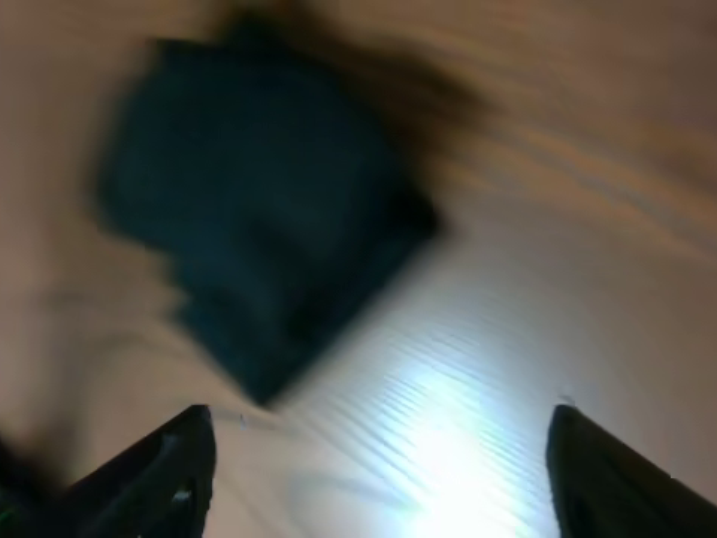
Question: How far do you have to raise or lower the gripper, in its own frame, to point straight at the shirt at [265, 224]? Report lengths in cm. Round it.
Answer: Down by 2 cm

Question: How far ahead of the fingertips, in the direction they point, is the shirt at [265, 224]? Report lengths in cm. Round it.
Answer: 19 cm

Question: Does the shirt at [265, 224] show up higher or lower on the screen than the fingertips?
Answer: Higher

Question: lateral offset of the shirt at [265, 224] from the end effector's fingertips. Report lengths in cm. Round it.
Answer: Left by 7 cm

